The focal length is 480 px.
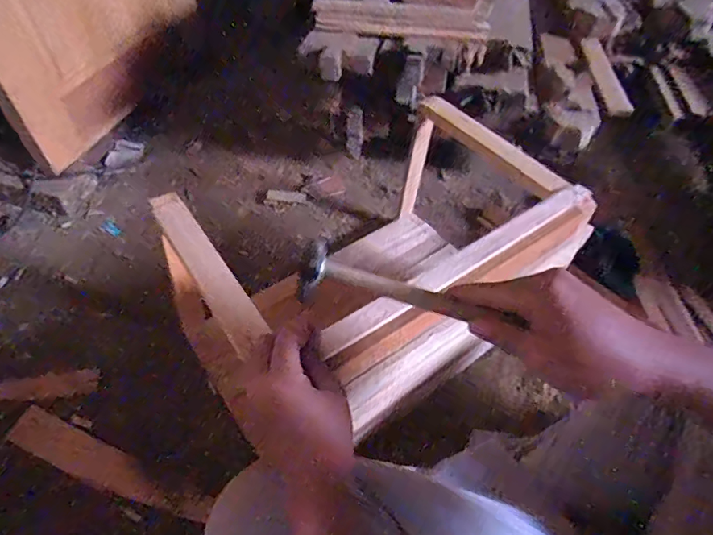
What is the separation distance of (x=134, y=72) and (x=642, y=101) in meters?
1.25

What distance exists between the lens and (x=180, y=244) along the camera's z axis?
56.5 cm

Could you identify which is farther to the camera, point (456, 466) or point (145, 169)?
point (145, 169)

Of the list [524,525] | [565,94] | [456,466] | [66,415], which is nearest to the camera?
[524,525]

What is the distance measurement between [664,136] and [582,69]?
0.754ft

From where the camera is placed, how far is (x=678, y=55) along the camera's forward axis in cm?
124.8

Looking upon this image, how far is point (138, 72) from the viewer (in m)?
1.14

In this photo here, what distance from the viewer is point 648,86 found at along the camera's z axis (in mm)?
1197

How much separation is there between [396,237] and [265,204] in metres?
0.30

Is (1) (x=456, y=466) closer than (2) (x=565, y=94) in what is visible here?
Yes

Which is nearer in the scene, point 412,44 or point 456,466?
point 456,466

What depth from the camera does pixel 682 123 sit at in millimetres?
1083

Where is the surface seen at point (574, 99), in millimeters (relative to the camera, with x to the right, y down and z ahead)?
(481, -373, 1086)

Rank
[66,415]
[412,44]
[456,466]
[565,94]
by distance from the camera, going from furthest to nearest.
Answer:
[565,94], [412,44], [66,415], [456,466]

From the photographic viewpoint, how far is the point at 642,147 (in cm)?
102.5

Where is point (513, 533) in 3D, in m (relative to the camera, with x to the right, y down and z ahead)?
(0.157, 0.267, 0.488)

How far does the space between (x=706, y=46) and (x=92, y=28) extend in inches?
56.60

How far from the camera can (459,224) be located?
1057 millimetres

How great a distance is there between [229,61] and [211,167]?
26.0 centimetres

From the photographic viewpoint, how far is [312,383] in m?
0.41

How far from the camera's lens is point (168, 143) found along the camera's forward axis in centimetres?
118.2

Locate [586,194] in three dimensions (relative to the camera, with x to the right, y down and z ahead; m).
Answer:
(0.318, -0.101, 0.678)

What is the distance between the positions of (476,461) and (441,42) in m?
0.68
